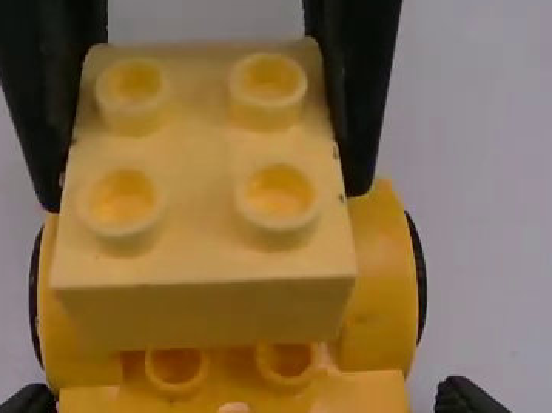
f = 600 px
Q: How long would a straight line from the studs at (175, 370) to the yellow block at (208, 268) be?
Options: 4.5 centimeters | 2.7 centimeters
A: 2.7 centimeters
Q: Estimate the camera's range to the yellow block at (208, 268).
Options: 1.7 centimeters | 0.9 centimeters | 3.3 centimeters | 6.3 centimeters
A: 6.3 centimeters
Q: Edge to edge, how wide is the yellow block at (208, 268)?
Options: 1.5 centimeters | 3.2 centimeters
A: 3.2 centimeters
